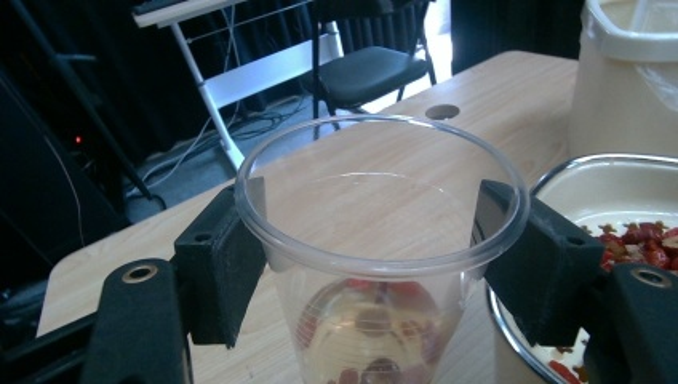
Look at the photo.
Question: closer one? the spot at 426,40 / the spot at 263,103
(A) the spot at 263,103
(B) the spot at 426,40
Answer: (B)

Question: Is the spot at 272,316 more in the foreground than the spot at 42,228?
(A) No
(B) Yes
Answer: (B)

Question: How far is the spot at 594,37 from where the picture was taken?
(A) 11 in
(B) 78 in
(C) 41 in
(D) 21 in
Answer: (A)

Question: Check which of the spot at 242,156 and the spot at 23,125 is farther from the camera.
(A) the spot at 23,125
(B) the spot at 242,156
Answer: (B)

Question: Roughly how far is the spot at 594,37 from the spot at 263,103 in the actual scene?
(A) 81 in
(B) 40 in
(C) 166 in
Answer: (A)

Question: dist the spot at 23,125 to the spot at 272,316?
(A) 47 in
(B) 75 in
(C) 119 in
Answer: (A)

